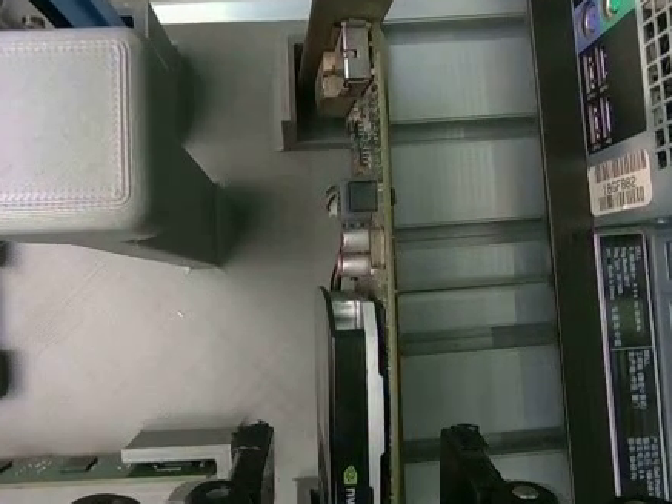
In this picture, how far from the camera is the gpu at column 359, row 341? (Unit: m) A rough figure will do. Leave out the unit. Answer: 0.15
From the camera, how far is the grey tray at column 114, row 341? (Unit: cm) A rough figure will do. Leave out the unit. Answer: 22
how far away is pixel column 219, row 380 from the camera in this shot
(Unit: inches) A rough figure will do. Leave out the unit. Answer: 9
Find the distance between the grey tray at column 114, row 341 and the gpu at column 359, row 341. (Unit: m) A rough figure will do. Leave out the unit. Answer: 0.11
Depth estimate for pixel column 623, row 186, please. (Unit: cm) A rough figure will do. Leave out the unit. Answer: 19
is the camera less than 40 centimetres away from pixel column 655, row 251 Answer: Yes.
